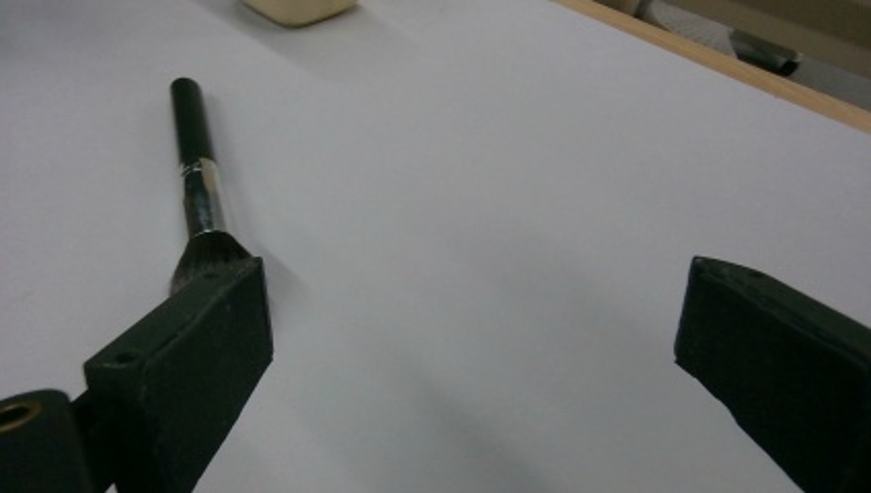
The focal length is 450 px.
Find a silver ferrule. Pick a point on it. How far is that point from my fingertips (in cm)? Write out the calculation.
Where the fingertips would meet: at (470, 272), depth ~ 11.2 cm
Silver ferrule: at (204, 214), depth ~ 18.5 cm
Ahead = object depth - fingertip depth = 18.5 - 11.2 = 7.3 cm
Right of the fingertips ~ -10.5 cm
Down from the fingertips ~ -2.0 cm
Total distance = sqrt(ahead**2 + right**2 + down**2) = sqrt(7.3**2 + (-10.5)**2 + (-2.0)**2) = 12.9 cm
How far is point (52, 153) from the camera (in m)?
0.219
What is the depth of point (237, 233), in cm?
20.1
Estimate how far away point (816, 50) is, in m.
1.118
